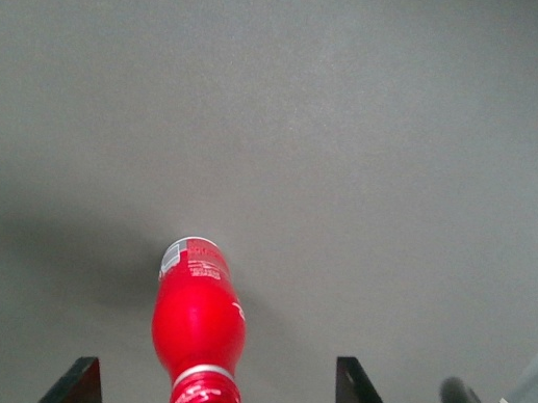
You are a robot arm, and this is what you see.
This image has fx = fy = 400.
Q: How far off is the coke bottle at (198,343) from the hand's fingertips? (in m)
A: 0.020 metres
